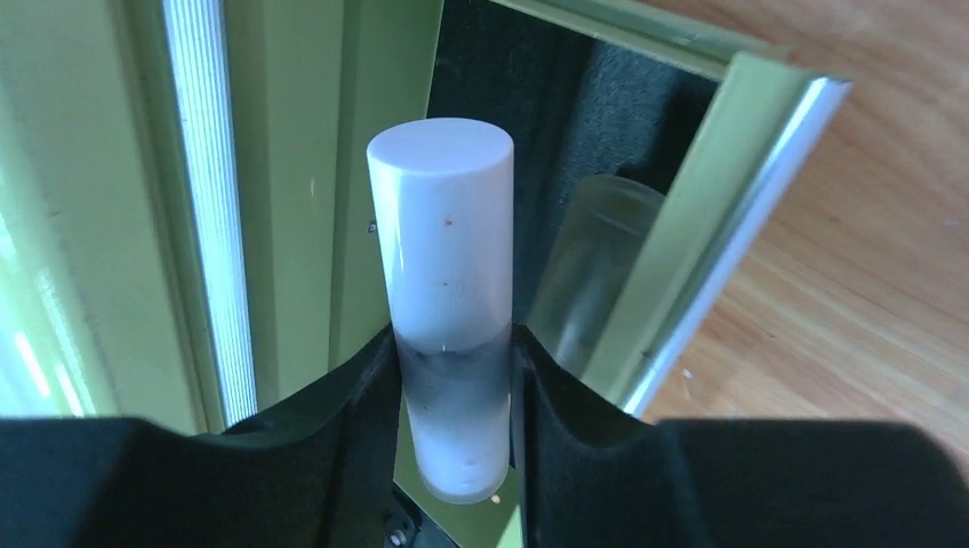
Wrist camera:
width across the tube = 3 cm
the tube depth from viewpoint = 10 cm
